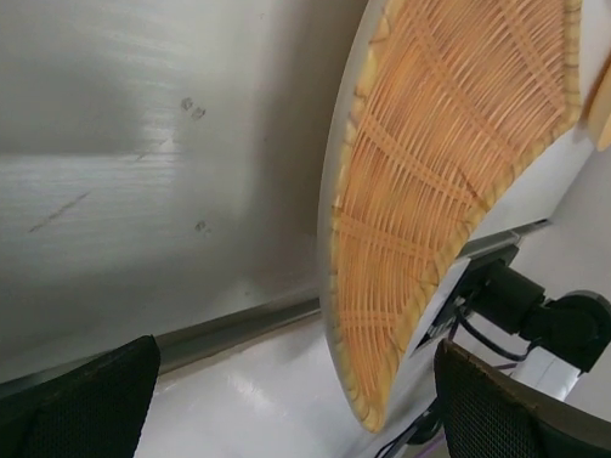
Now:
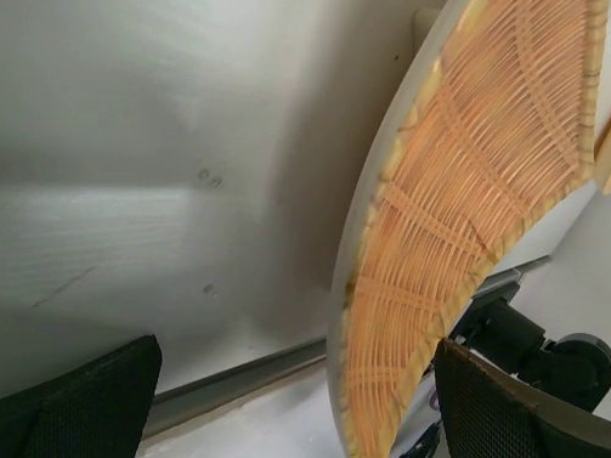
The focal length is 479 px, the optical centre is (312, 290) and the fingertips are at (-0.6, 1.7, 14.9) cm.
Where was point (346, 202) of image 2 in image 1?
[327, 125]
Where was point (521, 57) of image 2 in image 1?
out of view
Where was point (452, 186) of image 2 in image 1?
[439, 131]
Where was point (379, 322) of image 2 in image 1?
[373, 268]
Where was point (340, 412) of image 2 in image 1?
[335, 344]
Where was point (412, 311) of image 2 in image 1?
[406, 259]
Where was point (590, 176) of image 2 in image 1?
[578, 122]
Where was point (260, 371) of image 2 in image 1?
[259, 319]
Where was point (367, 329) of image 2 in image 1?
[360, 274]
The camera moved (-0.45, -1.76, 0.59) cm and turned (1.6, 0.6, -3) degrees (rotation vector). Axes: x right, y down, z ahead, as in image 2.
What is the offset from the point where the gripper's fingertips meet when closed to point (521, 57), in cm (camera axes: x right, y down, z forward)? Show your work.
Same point in image 1: out of view, so can't triangulate
Depth ≈ 19.7 cm
Right of the camera ≈ 8.7 cm
Down from the camera ≈ -9.7 cm
Offset = (right, down, depth) - fingertips = (8.7, -9.7, 19.7) - (-0.6, 1.7, 14.9) = (9.3, -11.4, 4.8) cm
If I closed now, would that point be between the fingertips? no
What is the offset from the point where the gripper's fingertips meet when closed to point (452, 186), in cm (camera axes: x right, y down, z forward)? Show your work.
Same point in image 1: (439, 131)
Lens distortion: small
Without the rotation = (439, 131) rotated by (-1.6, -0.6, 3) degrees = (440, 153)
Parallax in y = 153 - 186 = -33 px
Pixels from centre = 153 - 290 = -137 px
Depth = (focal length × move down - pixels from centre × move ahead) / parallax = (479 × (-1.76) - (-137) × 0.59) / (-33) = (-843.04 - (-80.83)) / (-33) = -762.21 / (-33) = 23.1 cm
Right of the camera = (x - centre x) × depth / focal length = (452 - 312) × 23.1 / 479 = 6.8 cm
Down from the camera = (y - centre y) × depth / focal length = (186 - 290) × 23.1 / 479 = -5.0 cm
Offset = (right, down, depth) - fingertips = (6.8, -5.0, 23.1) - (-0.6, 1.7, 14.9) = (7.4, -6.7, 8.2) cm
If I closed now, would that point be between the fingertips? no
